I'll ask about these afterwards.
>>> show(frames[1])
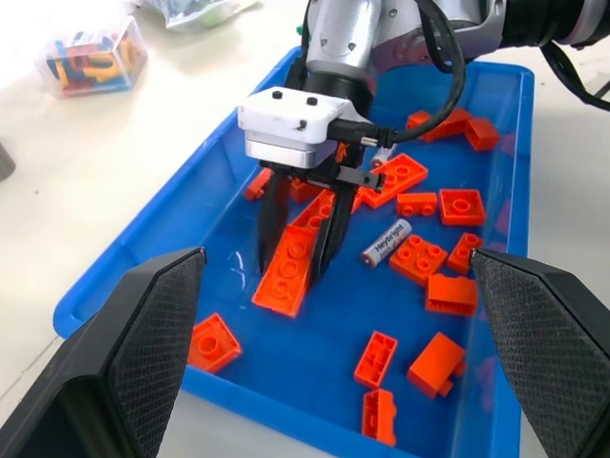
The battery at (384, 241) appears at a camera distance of 272 mm.
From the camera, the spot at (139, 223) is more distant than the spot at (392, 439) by 51 mm.
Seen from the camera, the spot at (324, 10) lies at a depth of 232 mm.
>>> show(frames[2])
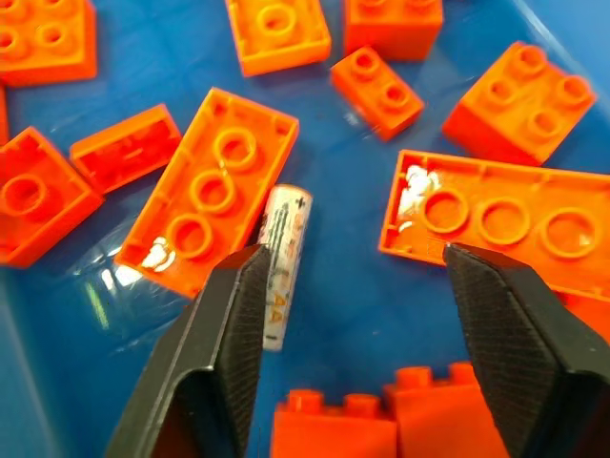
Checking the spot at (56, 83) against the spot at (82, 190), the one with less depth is the spot at (82, 190).
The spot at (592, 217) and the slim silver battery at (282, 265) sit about 91 mm from each other.
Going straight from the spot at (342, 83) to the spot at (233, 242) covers 73 mm.
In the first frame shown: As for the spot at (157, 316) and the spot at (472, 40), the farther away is the spot at (472, 40).
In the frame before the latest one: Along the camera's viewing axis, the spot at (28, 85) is 542 mm out.
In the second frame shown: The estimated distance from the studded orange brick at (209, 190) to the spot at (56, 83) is 79 mm.
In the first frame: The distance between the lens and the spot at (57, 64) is 479 mm.
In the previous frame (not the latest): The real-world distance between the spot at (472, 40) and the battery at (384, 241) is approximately 138 mm.
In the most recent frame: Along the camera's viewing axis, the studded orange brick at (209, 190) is 119 mm out.
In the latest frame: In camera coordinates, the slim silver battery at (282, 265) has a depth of 113 mm.
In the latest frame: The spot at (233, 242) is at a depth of 114 mm.
